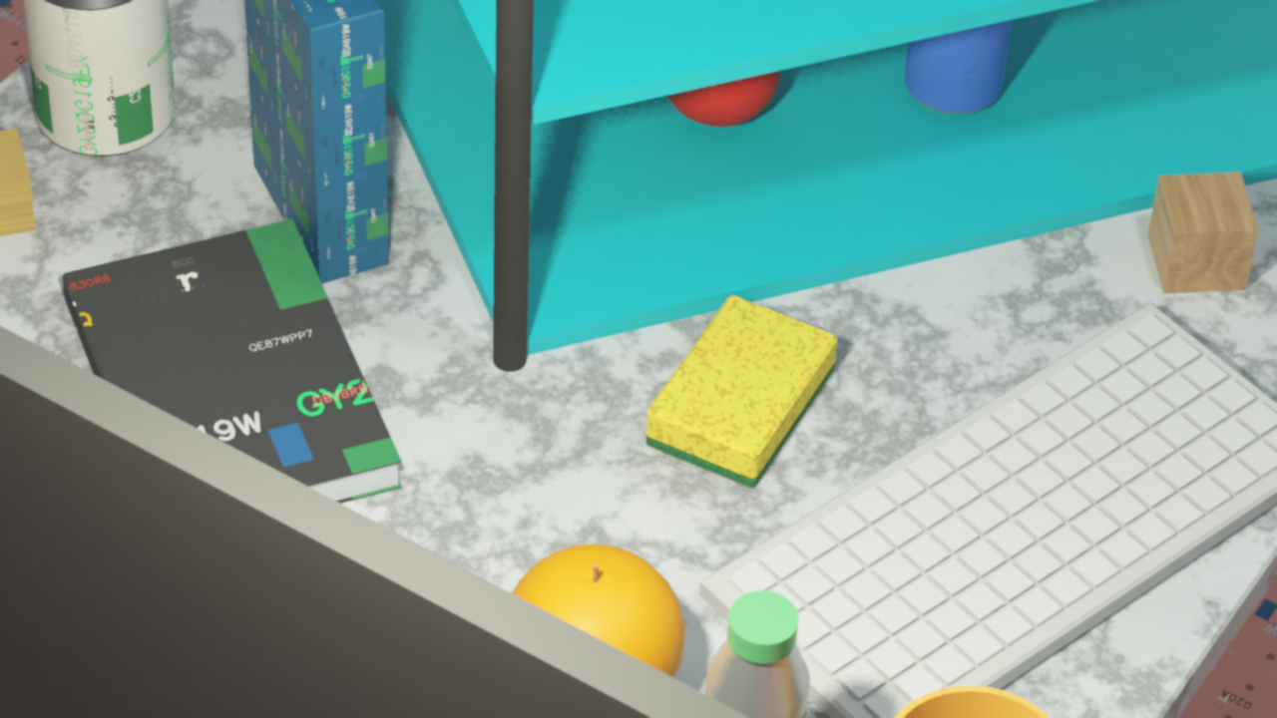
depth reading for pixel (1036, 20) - 7 ft
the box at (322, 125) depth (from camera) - 6 ft
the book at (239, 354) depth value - 6 ft
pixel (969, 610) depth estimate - 6 ft
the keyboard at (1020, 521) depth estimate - 6 ft
